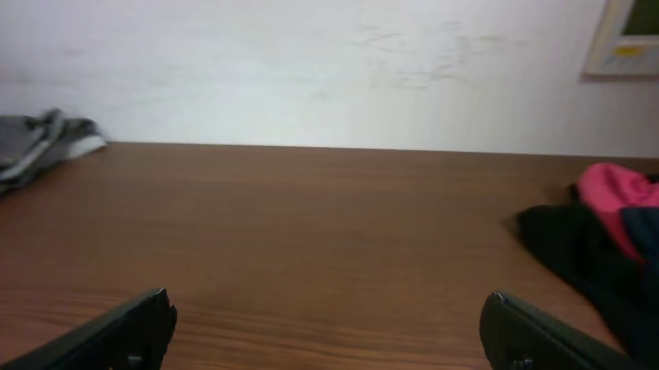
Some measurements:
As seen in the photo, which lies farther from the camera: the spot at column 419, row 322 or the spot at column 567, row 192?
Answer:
I think the spot at column 567, row 192.
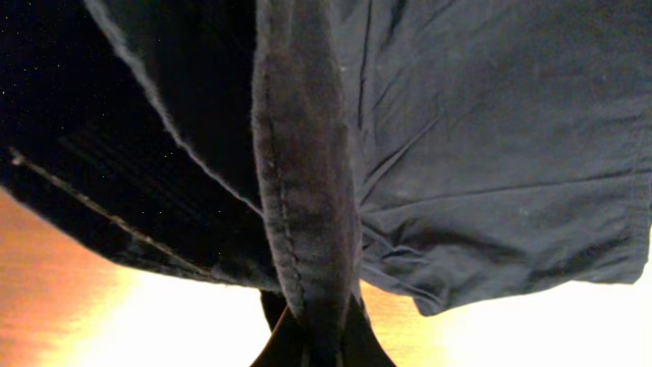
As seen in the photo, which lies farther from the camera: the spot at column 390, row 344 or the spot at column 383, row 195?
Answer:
I think the spot at column 390, row 344.
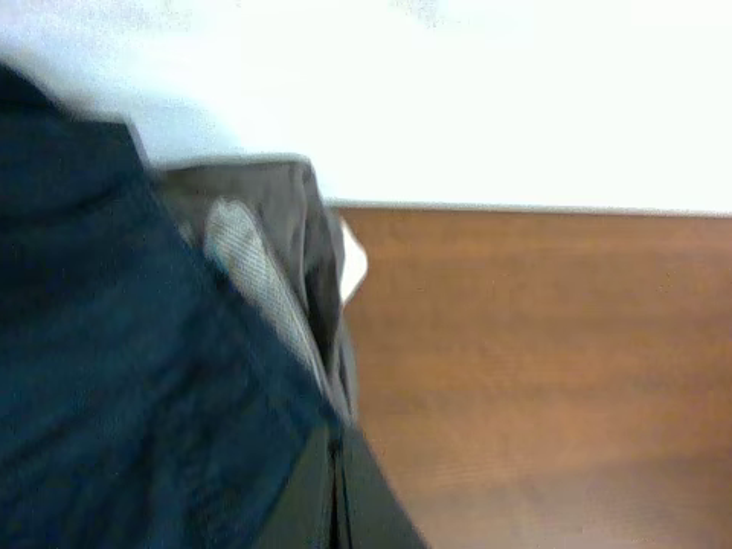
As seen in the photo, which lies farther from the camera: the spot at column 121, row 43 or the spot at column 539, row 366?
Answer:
I think the spot at column 539, row 366.
